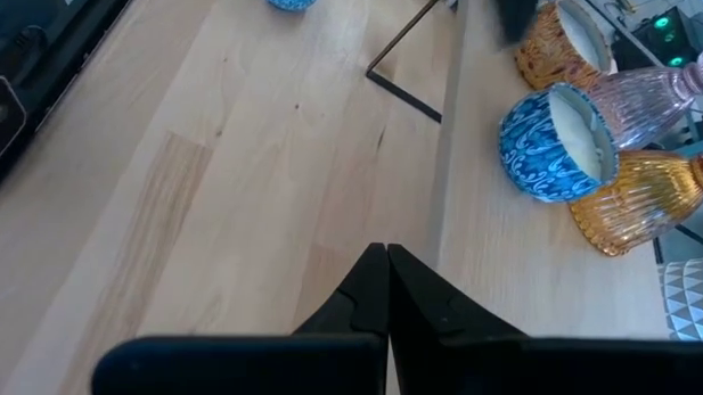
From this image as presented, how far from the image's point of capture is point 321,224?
29.9 centimetres

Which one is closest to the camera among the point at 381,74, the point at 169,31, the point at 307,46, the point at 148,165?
the point at 148,165

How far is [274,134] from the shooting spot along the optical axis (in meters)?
0.303

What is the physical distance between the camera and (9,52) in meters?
0.219

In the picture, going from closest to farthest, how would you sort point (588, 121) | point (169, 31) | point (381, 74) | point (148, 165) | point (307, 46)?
point (588, 121) → point (148, 165) → point (169, 31) → point (307, 46) → point (381, 74)

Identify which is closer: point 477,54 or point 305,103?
point 477,54

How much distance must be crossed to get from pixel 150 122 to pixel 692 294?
0.535 metres

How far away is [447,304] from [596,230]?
0.645ft

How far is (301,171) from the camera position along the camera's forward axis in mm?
304

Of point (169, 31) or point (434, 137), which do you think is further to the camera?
point (434, 137)

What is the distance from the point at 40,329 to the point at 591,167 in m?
0.308

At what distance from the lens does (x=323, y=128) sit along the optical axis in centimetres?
32.9

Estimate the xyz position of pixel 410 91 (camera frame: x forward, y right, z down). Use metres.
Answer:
(0.402, 0.064, -0.115)

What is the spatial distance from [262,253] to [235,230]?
2.5 centimetres

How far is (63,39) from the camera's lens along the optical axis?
24.4cm

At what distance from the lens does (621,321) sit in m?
0.213

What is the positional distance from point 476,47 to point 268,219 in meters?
0.185

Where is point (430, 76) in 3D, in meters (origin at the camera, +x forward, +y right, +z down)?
(0.426, 0.091, -0.140)

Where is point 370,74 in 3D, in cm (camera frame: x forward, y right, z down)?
(38.0, 2.0, -12.6)

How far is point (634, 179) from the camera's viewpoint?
20.7 cm

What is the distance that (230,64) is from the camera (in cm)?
30.4

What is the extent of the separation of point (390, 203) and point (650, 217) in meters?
0.188

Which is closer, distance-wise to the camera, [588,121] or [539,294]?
[539,294]
